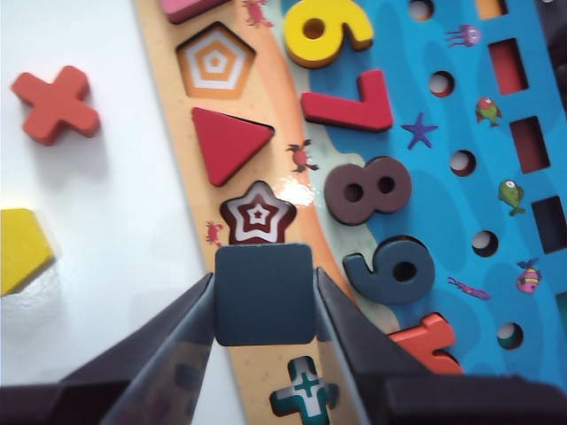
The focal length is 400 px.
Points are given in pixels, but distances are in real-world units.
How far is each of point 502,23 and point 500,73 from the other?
0.02 m

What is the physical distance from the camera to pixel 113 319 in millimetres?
177

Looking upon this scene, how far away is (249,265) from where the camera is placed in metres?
0.13

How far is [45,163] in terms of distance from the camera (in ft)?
0.57

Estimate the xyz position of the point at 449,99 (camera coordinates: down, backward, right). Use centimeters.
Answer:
(-5.1, -18.7, 7.4)

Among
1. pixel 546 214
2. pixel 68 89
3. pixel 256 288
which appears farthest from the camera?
pixel 546 214

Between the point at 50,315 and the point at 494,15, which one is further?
the point at 494,15

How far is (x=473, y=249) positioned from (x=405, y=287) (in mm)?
39

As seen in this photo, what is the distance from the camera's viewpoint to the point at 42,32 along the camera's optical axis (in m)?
0.18

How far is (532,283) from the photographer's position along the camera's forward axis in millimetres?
188

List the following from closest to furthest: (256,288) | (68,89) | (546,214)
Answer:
(256,288) < (68,89) < (546,214)

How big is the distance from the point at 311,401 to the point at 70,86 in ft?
0.57

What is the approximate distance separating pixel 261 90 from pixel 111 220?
8.9 cm

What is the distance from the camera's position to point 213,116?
177 millimetres

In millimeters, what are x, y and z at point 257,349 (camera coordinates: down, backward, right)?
(64, -186, -14)

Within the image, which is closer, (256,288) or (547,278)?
(256,288)

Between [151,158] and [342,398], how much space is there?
146mm

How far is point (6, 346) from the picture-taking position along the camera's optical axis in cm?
16.4

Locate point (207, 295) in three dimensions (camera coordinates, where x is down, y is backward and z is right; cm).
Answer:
(2.4, -11.4, -2.3)

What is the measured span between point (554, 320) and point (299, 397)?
0.12m

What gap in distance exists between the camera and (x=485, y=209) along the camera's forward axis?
18.7cm

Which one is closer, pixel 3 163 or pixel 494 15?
pixel 3 163

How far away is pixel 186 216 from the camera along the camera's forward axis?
0.612 ft
